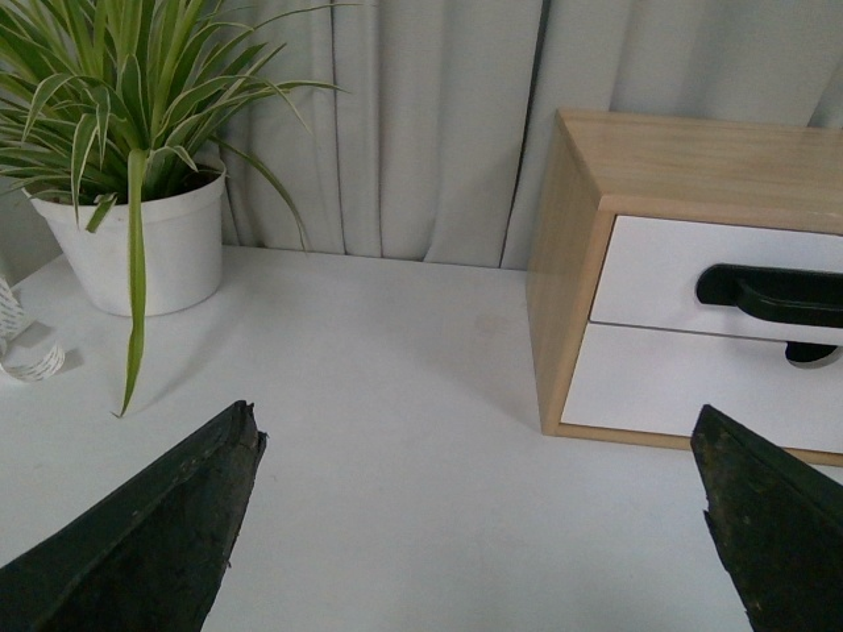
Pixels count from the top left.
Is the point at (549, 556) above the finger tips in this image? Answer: no
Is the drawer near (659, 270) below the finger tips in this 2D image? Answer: no
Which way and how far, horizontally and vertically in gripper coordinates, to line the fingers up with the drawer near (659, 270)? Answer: 14.6 centimetres right; 7.1 centimetres down
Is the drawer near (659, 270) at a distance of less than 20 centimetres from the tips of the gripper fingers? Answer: no
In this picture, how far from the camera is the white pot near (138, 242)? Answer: 41.6 centimetres
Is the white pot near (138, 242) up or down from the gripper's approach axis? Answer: down
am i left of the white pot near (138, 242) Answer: no
